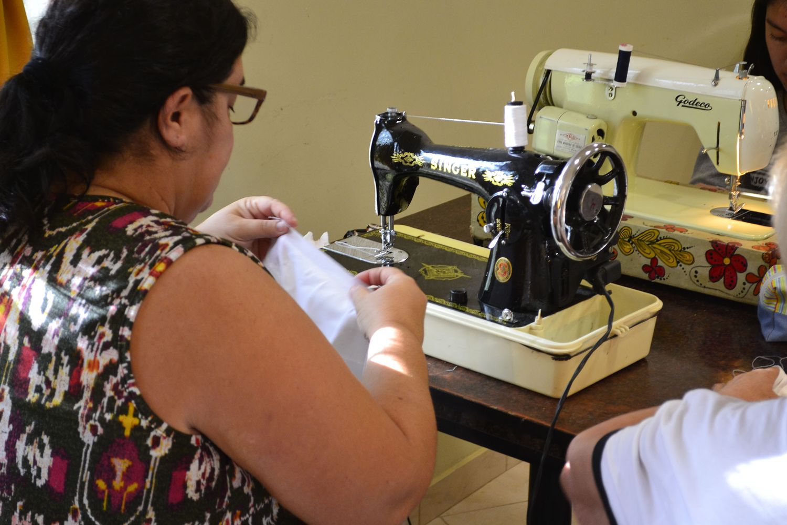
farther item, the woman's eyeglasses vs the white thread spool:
white thread spool
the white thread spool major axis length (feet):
0.2
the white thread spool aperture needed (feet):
0.1
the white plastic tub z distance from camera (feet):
4.6
